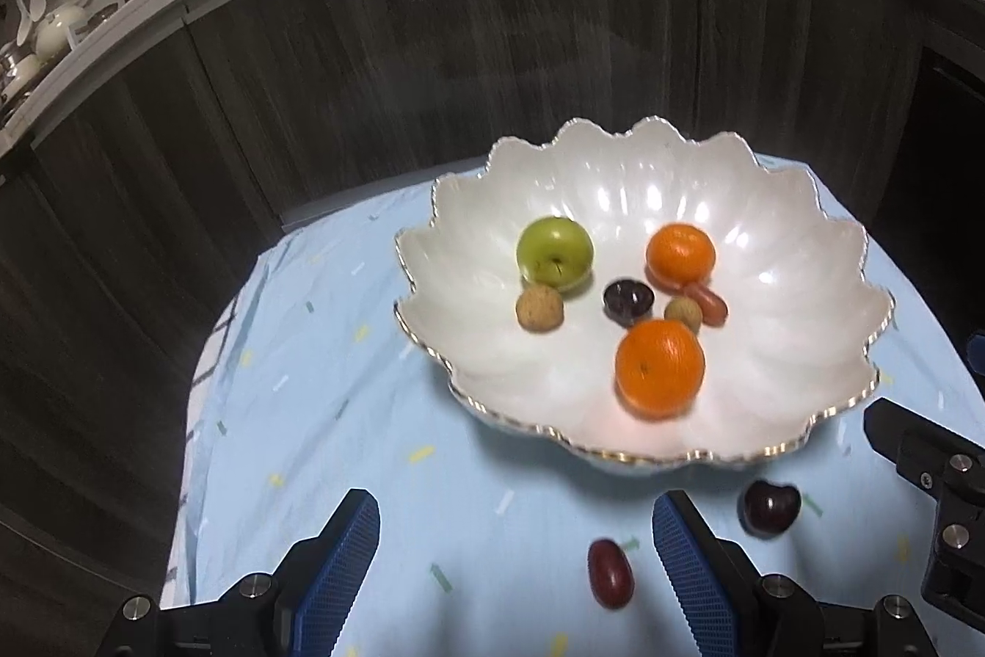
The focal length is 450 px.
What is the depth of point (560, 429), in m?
0.217
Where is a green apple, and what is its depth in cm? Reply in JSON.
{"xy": [554, 254], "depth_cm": 26.2}
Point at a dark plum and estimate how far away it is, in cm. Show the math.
Position in the image: (627, 299)
Endpoints: (605, 313), (650, 288)
Apparent size = sqrt((650 - 605)^2 + (313 - 288)^2) = 51 px
Physical size ≈ 3.1 cm
Distance = focal length * physical size / apparent size = 450 * 3.1 / 51 = 27.4 cm
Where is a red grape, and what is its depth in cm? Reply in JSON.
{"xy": [609, 572], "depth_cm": 18.1}
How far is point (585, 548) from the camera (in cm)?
20.2
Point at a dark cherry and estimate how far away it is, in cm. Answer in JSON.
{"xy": [771, 506], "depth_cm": 18.0}
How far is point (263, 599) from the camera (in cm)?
6.7
